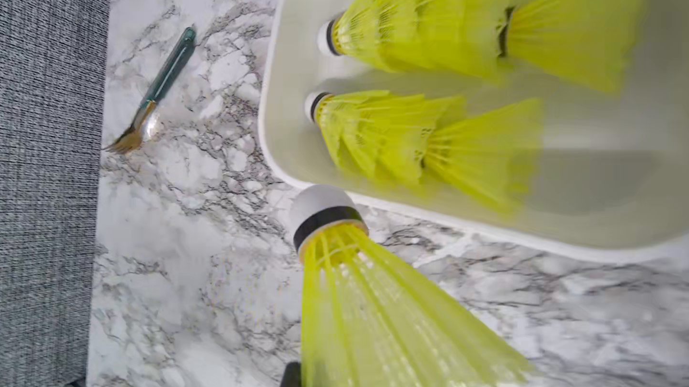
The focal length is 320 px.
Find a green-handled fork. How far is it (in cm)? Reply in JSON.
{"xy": [129, 140], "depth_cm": 43.3}
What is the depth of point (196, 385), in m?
0.37
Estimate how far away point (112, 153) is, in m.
0.48
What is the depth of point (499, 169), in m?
0.18
